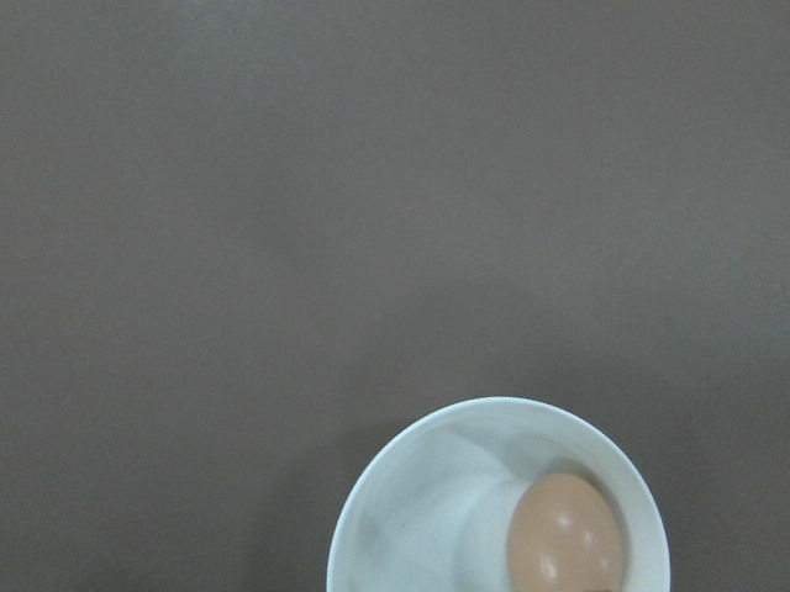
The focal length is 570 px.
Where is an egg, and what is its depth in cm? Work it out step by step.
Pixel: (563, 535)
Edges: (509, 532), (620, 532)
Size in the image = 620 − 509 = 111 px
Physical size ≈ 4.1 cm
Distance from the camera = focal length × physical size / size in the image = 570 × 4.1 / 111 = 21.1 cm
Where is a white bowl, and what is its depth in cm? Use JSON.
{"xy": [426, 512], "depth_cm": 24.3}
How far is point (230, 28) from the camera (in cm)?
26.4
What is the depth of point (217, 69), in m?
0.26
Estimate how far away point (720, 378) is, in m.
0.27
